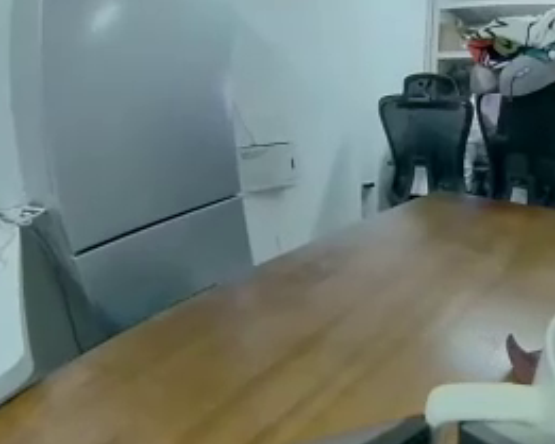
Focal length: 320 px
Depth check: is the spot at pixel (234, 417) in front of the spot at pixel (200, 281) from the camera's point of view?
Options: No | Yes
Yes
Depth check: is the spot at pixel (258, 440) in front of the spot at pixel (220, 139) from the camera's point of view?
Options: No | Yes
Yes
Depth check: is the spot at pixel (326, 41) in front of the spot at pixel (294, 368) from the camera's point of view?
Options: Yes | No
No
Give me the depth of the spot at pixel (428, 22).
Options: 208 cm | 449 cm
208 cm
Can you measure the spot at pixel (200, 281) to the spot at pixel (234, 417)?
Options: 84 cm | 46 cm
84 cm
